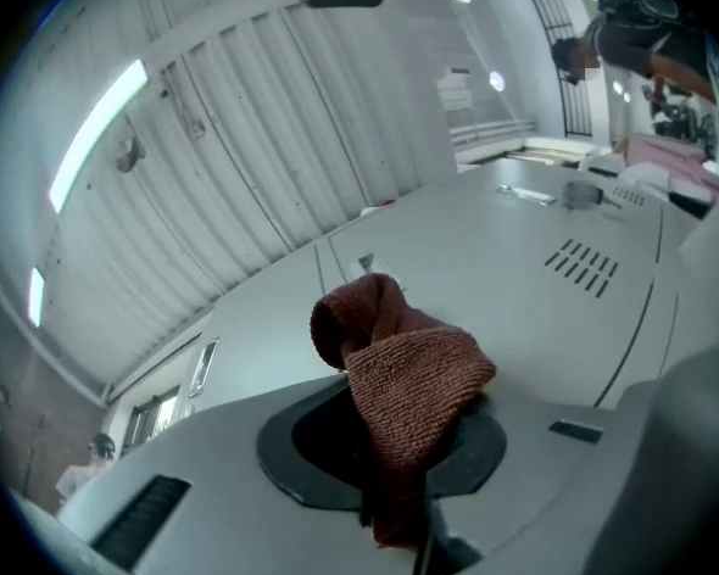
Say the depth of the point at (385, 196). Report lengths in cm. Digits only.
137.4

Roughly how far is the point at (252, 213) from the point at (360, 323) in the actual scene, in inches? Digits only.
56.9

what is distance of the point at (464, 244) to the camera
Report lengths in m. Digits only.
0.183

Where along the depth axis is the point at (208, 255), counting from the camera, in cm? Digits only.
121.9

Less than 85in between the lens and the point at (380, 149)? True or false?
true

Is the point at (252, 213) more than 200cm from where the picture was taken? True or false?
false

